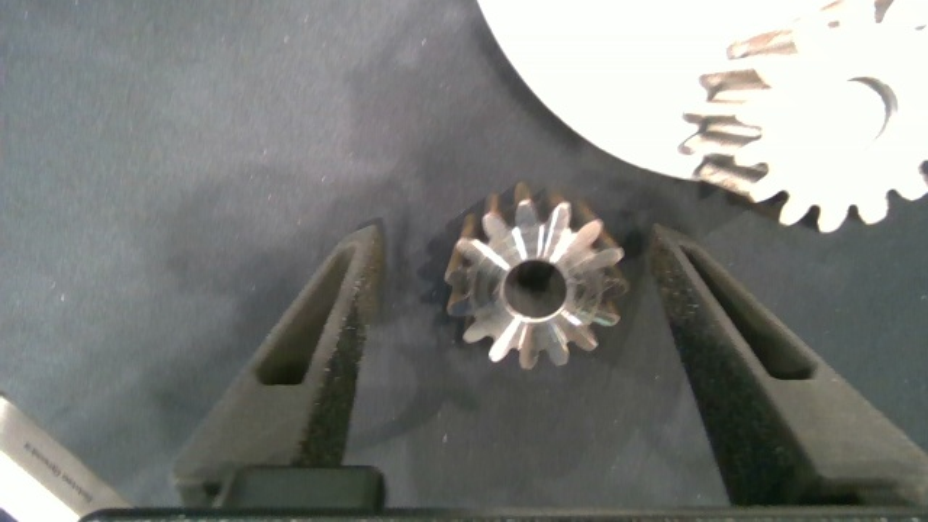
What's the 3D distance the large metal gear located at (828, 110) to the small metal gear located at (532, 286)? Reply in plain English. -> From the large metal gear located at (828, 110) to the small metal gear located at (532, 286) it is 0.069 m.
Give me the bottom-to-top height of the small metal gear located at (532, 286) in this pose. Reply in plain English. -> The small metal gear located at (532, 286) stands 0.025 m high.
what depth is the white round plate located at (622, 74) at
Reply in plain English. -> Looking through the camera, the white round plate located at (622, 74) is about 0.109 m away.
